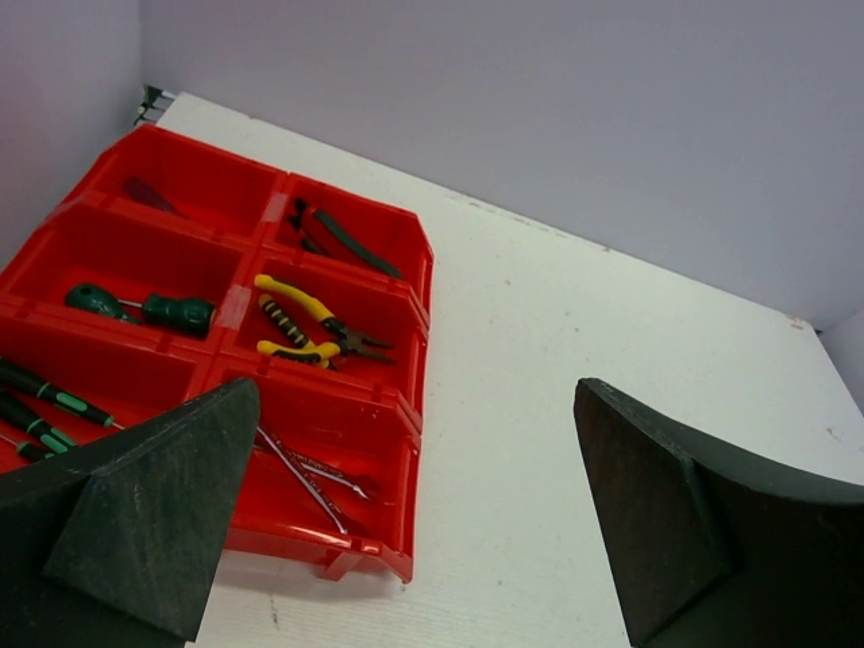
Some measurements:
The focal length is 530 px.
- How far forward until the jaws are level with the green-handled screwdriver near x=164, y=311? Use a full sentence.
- Only counting the approach direction, the green-handled screwdriver near x=164, y=311 is forward of the fingertip plane by 211 millimeters.
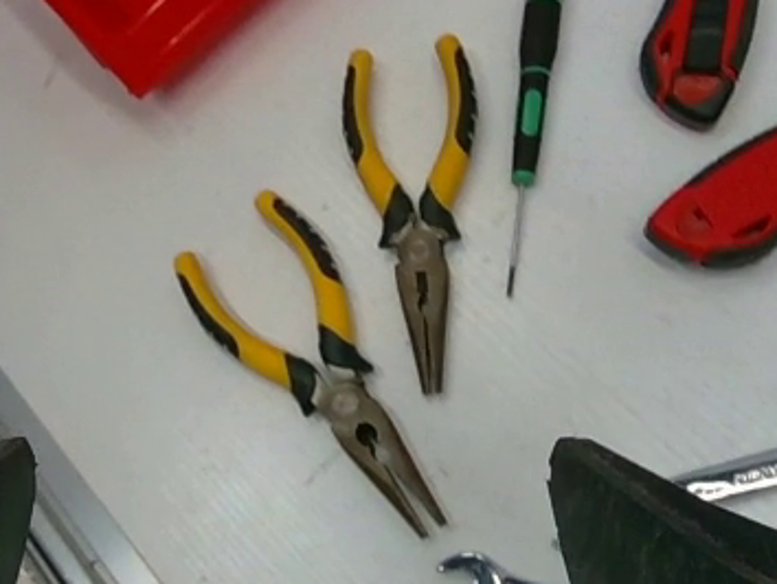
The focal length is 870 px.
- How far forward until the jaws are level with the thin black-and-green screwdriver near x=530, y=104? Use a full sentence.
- Only counting the approach direction, the thin black-and-green screwdriver near x=530, y=104 is forward of the fingertip plane by 228 millimeters.
